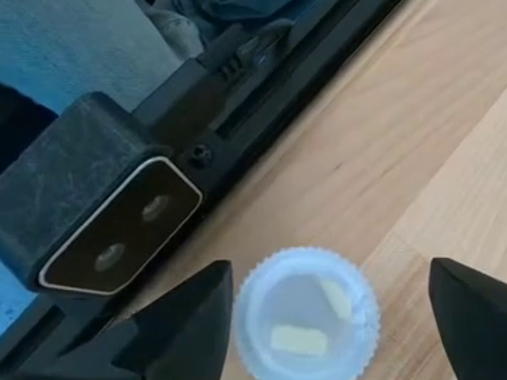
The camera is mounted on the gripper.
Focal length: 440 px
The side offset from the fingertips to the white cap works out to 0.9 cm to the left.
